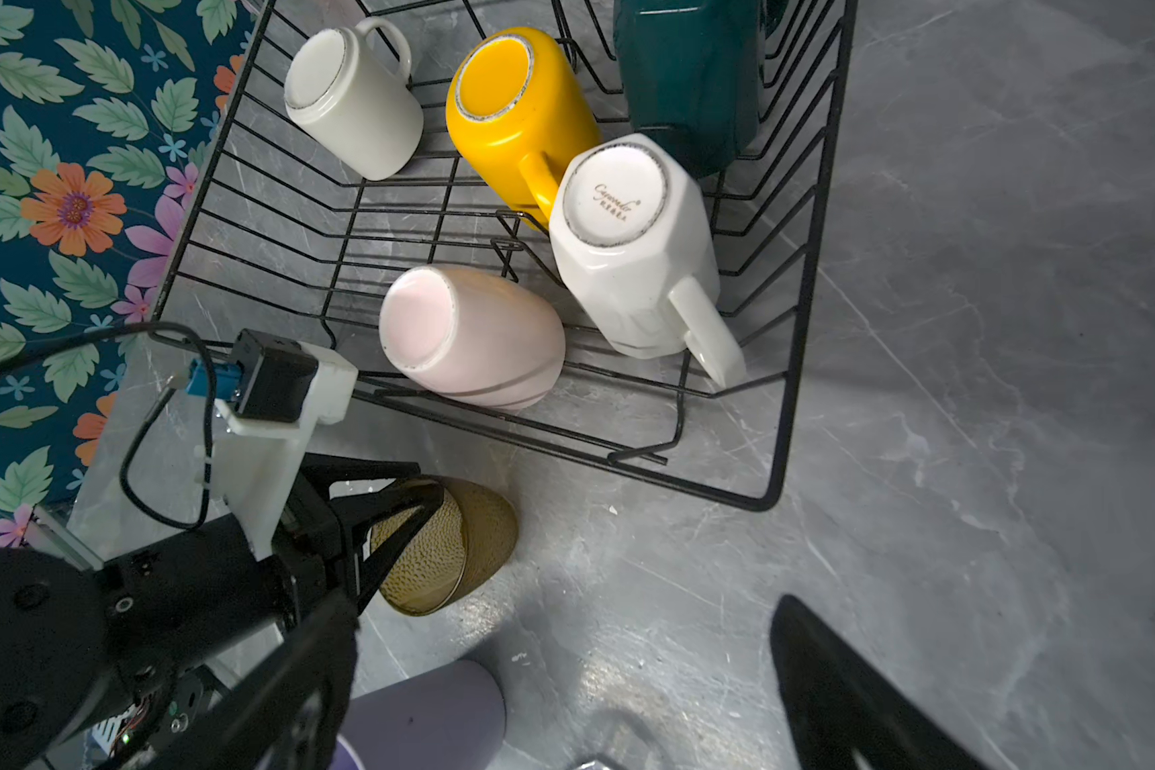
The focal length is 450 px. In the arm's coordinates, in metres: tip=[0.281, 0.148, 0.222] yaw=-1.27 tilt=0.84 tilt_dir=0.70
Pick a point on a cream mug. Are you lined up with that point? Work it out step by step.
Cream mug: at (350, 105)
Where the gripper would land if lowered straight down: (685, 551)
Error right in the picture ≈ -0.219 m
Error up in the picture ≈ 0.304 m
Picture right, in the arm's axes = (cos(yaw), sin(yaw)) = (cos(-1.27), sin(-1.27)) = (0.296, -0.955)
Picture up, in the arm's axes = (-sin(yaw), cos(yaw)) = (0.955, 0.296)
Move = error right × picture right + error up × picture up = -0.219 × (0.296, -0.955) + 0.304 × (0.955, 0.296) = (0.225, 0.299) m
Target = tip + move = (0.281, 0.148) + (0.225, 0.299) = (0.506, 0.447) m
Length of the move = √(0.225² + 0.299²) = 0.374 m
Lined up (within 0.02 m)? 0.374 ≥ 0.02, so no
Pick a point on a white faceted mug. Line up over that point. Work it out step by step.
White faceted mug: at (636, 265)
Where the gripper would land if lowered straight down: (685, 551)
Error right in the picture ≈ 0.006 m (measured in the arm's xy plane; from this camera angle, the point appears left of the landing spot)
Error up in the picture ≈ 0.114 m
Picture right, in the arm's axes = (cos(yaw), sin(yaw)) = (cos(-1.27), sin(-1.27)) = (0.296, -0.955)
Picture up, in the arm's axes = (-sin(yaw), cos(yaw)) = (0.955, 0.296)
Move = error right × picture right + error up × picture up = 0.006 × (0.296, -0.955) + 0.114 × (0.955, 0.296) = (0.111, 0.028) m
Target = tip + move = (0.281, 0.148) + (0.111, 0.028) = (0.392, 0.176) m
Length of the move = √(0.111² + 0.028²) = 0.114 m
Lined up already (within 0.02 m)? 0.114 ≥ 0.02, so no
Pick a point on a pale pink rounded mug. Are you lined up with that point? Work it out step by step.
Pale pink rounded mug: at (477, 348)
Where the gripper would land if lowered straight down: (685, 551)
Error right in the picture ≈ -0.085 m
Error up in the picture ≈ 0.098 m
Picture right, in the arm's axes = (cos(yaw), sin(yaw)) = (cos(-1.27), sin(-1.27)) = (0.296, -0.955)
Picture up, in the arm's axes = (-sin(yaw), cos(yaw)) = (0.955, 0.296)
Move = error right × picture right + error up × picture up = -0.085 × (0.296, -0.955) + 0.098 × (0.955, 0.296) = (0.068, 0.110) m
Target = tip + move = (0.281, 0.148) + (0.068, 0.110) = (0.349, 0.258) m
Length of the move = √(0.068² + 0.110²) = 0.129 m
Lined up (within 0.02 m)? 0.129 ≥ 0.02, so no
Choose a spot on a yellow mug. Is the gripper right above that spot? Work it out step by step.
Yellow mug: at (512, 111)
Where the gripper would land if lowered straight down: (685, 551)
Error right in the picture ≈ -0.058 m
Error up in the picture ≈ 0.215 m
Picture right, in the arm's axes = (cos(yaw), sin(yaw)) = (cos(-1.27), sin(-1.27)) = (0.296, -0.955)
Picture up, in the arm's axes = (-sin(yaw), cos(yaw)) = (0.955, 0.296)
Move = error right × picture right + error up × picture up = -0.058 × (0.296, -0.955) + 0.215 × (0.955, 0.296) = (0.188, 0.119) m
Target = tip + move = (0.281, 0.148) + (0.188, 0.119) = (0.469, 0.267) m
Length of the move = √(0.188² + 0.119²) = 0.222 m
Lined up (within 0.02 m)? 0.222 ≥ 0.02, so no
